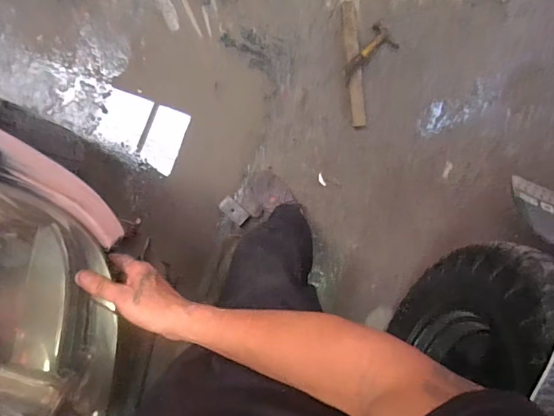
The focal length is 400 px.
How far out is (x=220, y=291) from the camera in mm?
1216

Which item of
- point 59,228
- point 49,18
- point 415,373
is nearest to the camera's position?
point 415,373

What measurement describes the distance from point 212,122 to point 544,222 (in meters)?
0.93

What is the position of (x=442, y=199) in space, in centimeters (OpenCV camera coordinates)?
(54.4, -2.9, 130.8)

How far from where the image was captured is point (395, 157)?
1286 mm

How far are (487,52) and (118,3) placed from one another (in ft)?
3.96

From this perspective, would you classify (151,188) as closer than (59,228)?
No

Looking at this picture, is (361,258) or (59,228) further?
(361,258)

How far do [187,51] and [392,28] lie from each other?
0.67 m

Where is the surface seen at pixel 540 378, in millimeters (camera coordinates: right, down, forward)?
(442, 286, 668)

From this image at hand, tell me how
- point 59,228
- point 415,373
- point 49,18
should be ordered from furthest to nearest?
1. point 49,18
2. point 59,228
3. point 415,373

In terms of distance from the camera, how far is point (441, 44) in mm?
1323

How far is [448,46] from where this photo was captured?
132.9 cm

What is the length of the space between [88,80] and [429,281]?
1.16m

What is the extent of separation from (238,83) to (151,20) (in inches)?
12.92

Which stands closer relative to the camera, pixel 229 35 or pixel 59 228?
pixel 59 228

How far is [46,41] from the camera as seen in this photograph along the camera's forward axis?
3.961 feet

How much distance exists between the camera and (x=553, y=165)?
1272 mm

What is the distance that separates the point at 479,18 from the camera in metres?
1.33

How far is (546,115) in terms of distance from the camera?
1328mm

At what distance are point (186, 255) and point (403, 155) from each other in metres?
0.76

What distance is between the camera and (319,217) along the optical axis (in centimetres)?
127.2

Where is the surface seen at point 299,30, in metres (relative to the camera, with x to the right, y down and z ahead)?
(0.073, -0.561, 1.261)
